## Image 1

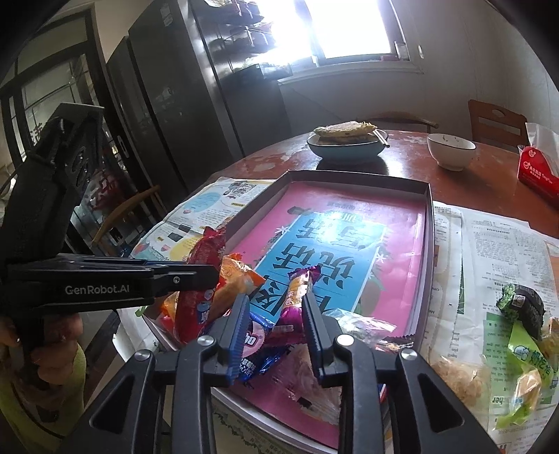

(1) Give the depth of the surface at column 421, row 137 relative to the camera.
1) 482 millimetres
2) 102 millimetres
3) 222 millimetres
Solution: 1) 482 millimetres
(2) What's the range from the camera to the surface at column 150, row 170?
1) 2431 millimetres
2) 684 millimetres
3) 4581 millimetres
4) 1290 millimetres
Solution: 4) 1290 millimetres
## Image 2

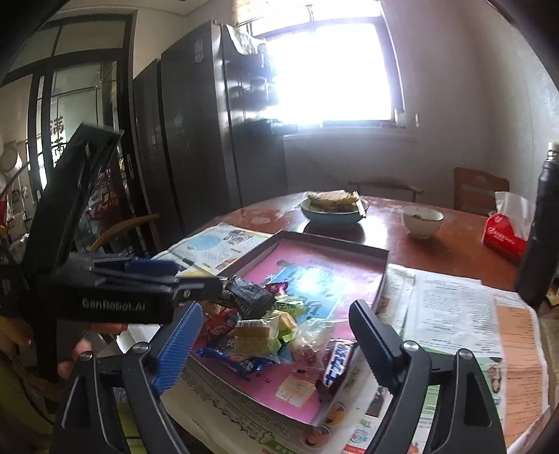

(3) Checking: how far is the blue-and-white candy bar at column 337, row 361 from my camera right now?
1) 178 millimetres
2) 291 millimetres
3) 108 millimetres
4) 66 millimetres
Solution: 1) 178 millimetres
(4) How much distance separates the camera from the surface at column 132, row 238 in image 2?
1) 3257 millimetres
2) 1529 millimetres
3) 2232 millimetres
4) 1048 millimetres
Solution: 2) 1529 millimetres
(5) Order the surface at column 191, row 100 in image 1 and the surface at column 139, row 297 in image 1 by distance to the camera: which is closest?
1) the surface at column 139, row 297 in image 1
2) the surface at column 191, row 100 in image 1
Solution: 1) the surface at column 139, row 297 in image 1
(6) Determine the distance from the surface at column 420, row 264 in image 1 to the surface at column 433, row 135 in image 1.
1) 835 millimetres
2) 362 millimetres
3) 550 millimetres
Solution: 2) 362 millimetres
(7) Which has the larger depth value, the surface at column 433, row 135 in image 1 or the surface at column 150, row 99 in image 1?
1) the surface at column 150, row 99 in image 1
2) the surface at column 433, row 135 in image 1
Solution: 1) the surface at column 150, row 99 in image 1
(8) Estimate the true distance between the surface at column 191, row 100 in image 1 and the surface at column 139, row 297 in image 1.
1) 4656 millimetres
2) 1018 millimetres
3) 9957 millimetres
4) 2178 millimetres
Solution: 2) 1018 millimetres
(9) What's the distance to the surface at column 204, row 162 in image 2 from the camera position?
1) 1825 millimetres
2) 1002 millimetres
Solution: 2) 1002 millimetres
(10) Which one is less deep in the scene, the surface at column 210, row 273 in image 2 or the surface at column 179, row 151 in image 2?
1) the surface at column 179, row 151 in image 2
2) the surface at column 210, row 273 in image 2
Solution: 2) the surface at column 210, row 273 in image 2
